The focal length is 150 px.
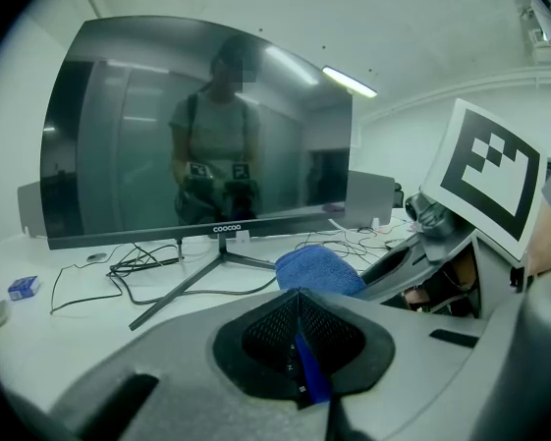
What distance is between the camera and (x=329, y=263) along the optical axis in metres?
0.14

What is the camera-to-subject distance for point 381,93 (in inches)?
84.62

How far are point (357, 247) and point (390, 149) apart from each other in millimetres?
3564

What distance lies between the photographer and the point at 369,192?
0.54 metres

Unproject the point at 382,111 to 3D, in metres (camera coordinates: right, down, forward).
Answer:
(2.236, -2.370, 2.243)

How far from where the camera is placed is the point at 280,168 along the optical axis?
274mm

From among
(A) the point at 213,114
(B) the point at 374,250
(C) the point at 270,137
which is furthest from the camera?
(B) the point at 374,250

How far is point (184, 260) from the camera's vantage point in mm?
328

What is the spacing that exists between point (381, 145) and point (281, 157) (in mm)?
3867

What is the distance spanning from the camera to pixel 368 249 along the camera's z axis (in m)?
0.39

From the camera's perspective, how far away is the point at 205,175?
215mm

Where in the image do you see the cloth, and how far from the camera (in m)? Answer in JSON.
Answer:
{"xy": [312, 268], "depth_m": 0.143}

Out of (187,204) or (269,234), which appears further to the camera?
(269,234)

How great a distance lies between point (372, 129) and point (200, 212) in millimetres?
4293

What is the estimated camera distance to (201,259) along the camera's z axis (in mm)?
336

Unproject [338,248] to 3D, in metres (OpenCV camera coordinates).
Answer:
(0.181, 0.084, 0.404)

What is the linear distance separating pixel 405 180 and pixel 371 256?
325.7 centimetres

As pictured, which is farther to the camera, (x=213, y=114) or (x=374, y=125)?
(x=374, y=125)
